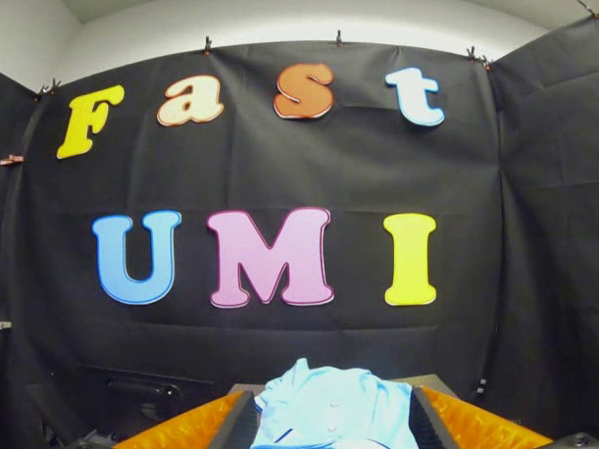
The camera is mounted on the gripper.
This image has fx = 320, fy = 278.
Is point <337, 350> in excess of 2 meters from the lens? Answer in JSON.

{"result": false}

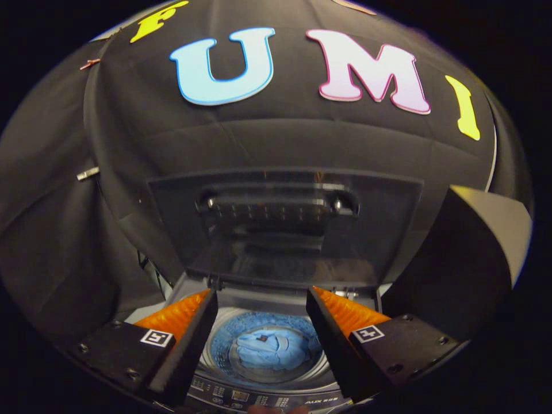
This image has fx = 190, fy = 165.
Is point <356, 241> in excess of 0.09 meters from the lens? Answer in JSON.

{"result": true}

